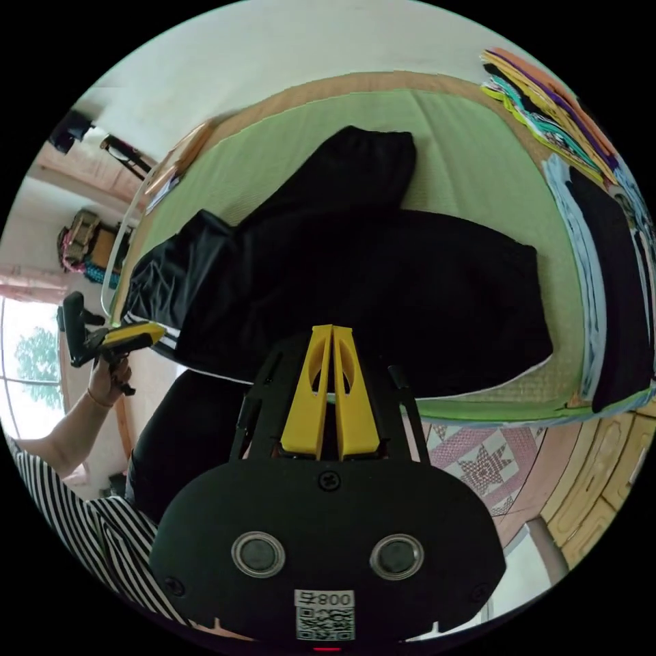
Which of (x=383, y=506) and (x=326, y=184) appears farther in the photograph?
(x=326, y=184)

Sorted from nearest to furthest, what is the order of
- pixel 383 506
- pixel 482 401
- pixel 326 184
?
pixel 383 506
pixel 482 401
pixel 326 184

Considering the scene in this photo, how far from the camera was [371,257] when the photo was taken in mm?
238

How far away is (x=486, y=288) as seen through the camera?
0.193 metres

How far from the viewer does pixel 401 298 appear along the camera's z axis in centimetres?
22.1

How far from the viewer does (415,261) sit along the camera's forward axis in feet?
0.728

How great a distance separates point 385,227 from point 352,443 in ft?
0.871

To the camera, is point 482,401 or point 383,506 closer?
point 383,506

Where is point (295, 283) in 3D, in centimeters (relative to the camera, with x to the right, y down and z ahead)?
(-5.1, -7.2, 26.1)

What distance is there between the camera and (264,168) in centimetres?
33.0

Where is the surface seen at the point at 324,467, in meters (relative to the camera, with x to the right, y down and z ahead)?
(-0.002, 0.038, 0.048)

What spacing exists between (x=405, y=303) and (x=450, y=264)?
83 mm

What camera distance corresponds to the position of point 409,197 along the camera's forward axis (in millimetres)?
233

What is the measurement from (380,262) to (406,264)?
0.110 feet

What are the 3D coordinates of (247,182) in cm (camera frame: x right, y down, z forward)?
(-20.0, -35.9, 34.6)

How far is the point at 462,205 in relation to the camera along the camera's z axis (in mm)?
207

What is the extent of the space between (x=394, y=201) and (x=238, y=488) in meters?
0.332

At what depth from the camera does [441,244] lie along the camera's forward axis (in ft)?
0.700

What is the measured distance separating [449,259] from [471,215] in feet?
0.298

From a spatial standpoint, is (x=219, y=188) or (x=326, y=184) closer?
(x=326, y=184)

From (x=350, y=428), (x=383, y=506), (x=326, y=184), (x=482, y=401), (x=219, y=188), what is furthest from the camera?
(x=219, y=188)

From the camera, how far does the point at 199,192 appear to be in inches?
16.54

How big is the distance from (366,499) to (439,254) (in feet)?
0.857
